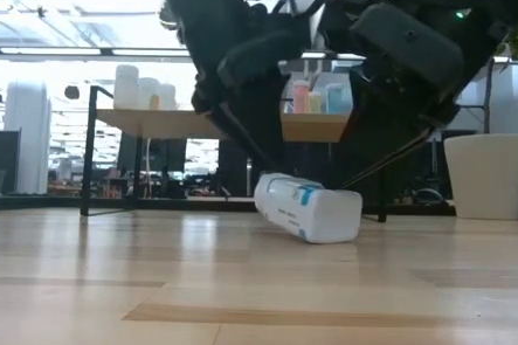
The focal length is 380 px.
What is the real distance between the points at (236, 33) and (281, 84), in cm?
5.9
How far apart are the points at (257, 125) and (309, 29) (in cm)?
10.4
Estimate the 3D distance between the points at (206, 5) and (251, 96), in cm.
8.3
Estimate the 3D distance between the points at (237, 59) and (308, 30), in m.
0.118
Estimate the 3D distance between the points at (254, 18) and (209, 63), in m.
0.056
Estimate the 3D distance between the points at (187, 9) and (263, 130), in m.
0.117
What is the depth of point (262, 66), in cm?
25.7
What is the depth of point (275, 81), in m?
0.297
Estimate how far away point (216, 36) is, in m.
0.315
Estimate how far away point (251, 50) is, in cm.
25.5
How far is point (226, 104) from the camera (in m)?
0.295
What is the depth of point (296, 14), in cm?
33.9
